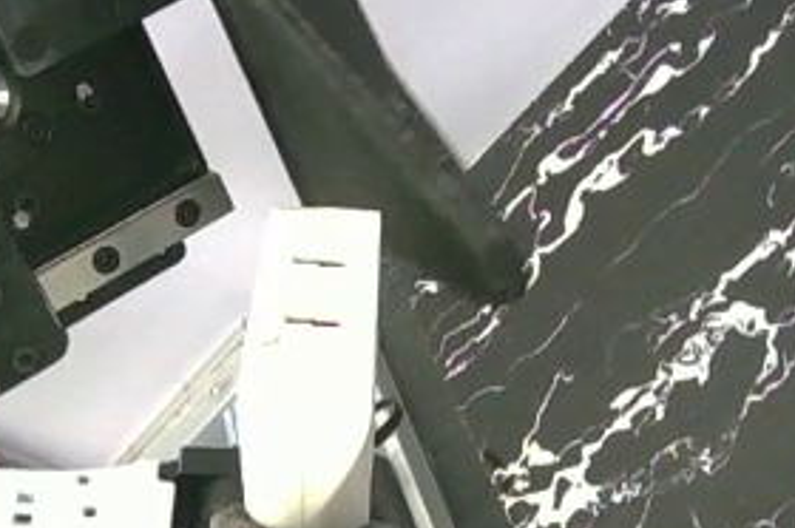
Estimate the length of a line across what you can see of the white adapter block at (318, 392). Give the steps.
True size ≈ 1.7 cm
Opposite edges: (239, 390), (372, 394)
Size in pixels = √((372 − 239)² + (394 − 390)²) = 133 px
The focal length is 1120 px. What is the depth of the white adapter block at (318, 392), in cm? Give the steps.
Distance = focal length × true size / size in pixels = 1120 × 1.7 / 133 = 14.3 cm
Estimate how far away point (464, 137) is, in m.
0.728
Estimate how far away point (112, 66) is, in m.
0.226
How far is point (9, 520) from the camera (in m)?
0.493
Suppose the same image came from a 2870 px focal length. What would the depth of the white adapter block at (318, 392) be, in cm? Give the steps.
Distance = focal length × true size / size in pixels = 2870 × 1.7 / 133 = 36.7 cm
